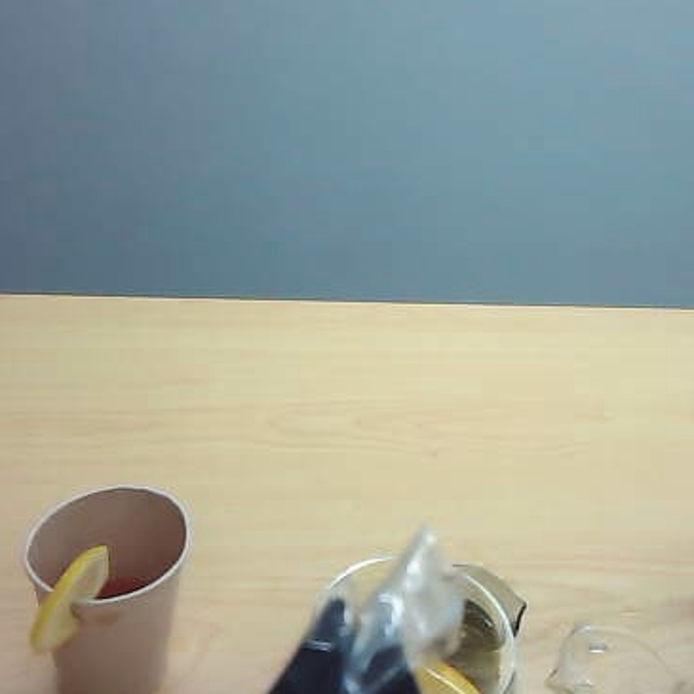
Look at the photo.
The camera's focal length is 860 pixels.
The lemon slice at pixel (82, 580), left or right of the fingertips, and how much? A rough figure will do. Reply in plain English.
The left/right gap between the gripper fingers and the lemon slice at pixel (82, 580) measures 15 centimetres left.
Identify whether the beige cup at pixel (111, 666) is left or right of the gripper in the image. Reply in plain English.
To reach the beige cup at pixel (111, 666), the hand has to go left.
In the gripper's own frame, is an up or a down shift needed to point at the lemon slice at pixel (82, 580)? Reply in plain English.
For pointing at the lemon slice at pixel (82, 580), the required vertical shift in the gripper's frame is down.
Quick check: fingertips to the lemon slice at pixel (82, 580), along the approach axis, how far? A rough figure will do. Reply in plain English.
The lemon slice at pixel (82, 580) lies ahead of the gripper tips, along the gripper axis, by 20 centimetres.
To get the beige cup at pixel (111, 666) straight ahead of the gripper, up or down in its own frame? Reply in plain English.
In the end effector's frame, the vertical direction toward the beige cup at pixel (111, 666) is down.
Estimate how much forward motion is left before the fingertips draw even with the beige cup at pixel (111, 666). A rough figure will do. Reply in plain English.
The approach depth from the fingertips to the beige cup at pixel (111, 666) is about 21 centimetres.
